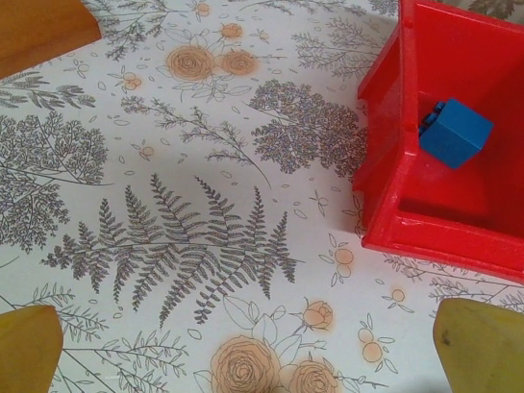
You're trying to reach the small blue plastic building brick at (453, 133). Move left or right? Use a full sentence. For the small blue plastic building brick at (453, 133), it's right.
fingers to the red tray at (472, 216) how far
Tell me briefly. 25.6 centimetres, roughly.
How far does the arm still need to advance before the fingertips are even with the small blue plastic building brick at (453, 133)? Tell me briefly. Around 19.8 centimetres to go.
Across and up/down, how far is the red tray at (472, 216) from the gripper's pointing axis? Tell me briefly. The gripper should go 17.4 centimetres right and 7.3 centimetres down.
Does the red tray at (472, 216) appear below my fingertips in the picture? No.
